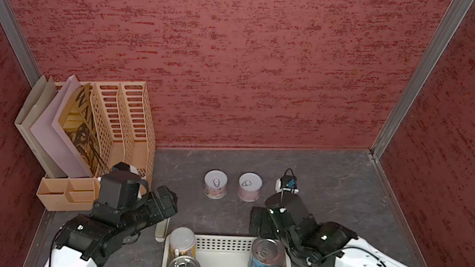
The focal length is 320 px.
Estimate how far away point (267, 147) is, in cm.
126.7
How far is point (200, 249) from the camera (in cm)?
94.9
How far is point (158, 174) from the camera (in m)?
1.160
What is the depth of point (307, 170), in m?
1.180
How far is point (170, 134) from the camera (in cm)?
122.5
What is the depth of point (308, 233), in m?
0.607
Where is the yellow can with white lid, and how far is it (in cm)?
(182, 239), 83.2 cm
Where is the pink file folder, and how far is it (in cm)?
(44, 130), 89.5 cm
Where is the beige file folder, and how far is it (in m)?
(49, 167), 0.991 m
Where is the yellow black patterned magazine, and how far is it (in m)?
(79, 119), 1.015 m
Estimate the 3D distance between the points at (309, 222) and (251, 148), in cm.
68.3
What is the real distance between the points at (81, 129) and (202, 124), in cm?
41.3
